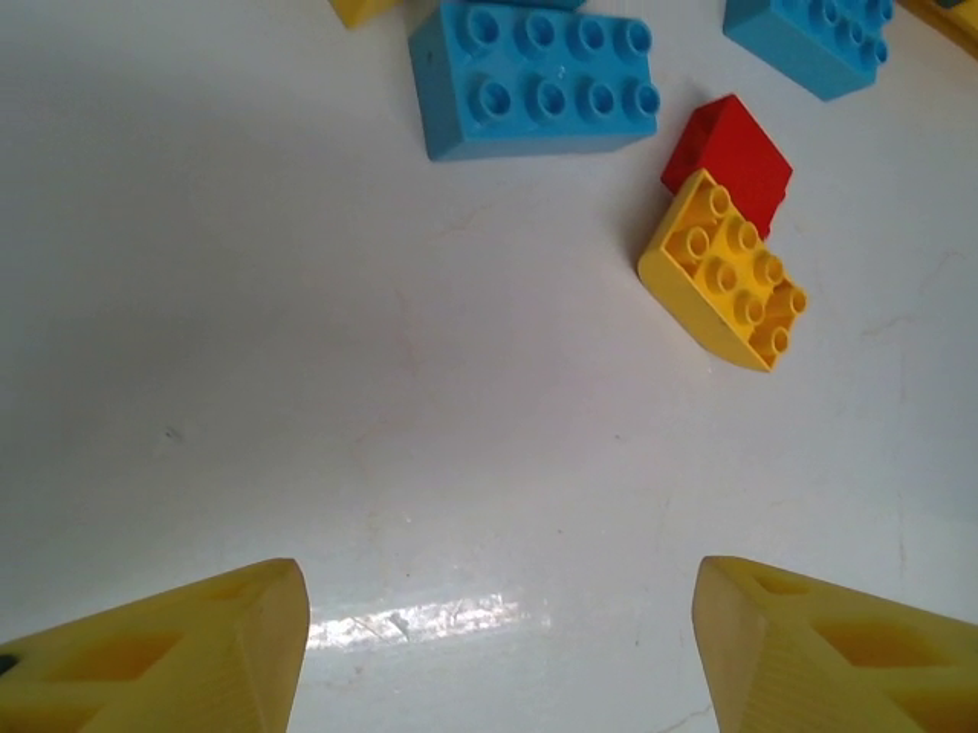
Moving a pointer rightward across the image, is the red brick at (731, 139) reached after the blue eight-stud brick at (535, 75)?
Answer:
yes
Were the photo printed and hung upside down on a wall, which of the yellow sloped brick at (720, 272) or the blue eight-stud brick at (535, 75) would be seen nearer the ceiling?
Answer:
the yellow sloped brick
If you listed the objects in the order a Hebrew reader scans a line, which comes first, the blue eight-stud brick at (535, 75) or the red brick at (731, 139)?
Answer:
the red brick
